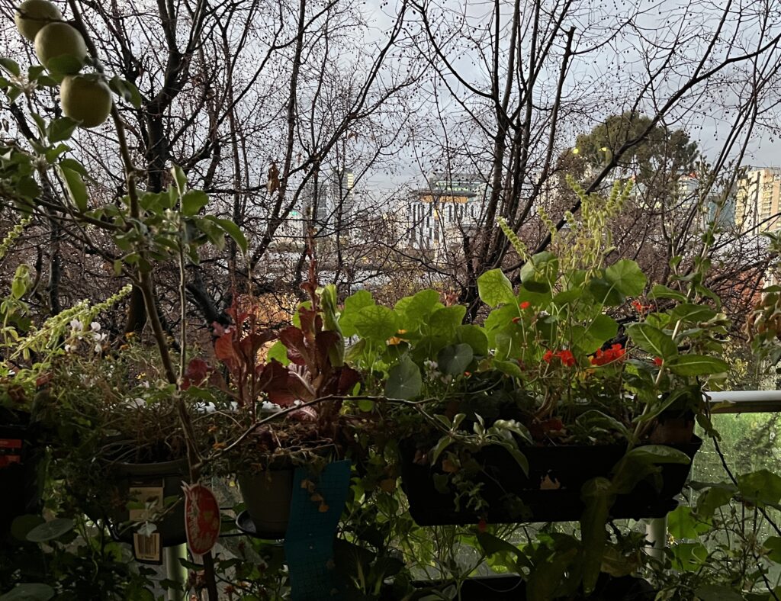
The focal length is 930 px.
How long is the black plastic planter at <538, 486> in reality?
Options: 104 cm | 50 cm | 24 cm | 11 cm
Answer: 50 cm
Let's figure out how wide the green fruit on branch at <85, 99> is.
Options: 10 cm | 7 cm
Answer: 7 cm
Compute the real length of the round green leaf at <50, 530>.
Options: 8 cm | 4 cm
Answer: 8 cm
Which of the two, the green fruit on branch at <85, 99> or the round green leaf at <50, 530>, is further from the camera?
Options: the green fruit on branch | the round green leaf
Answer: the round green leaf
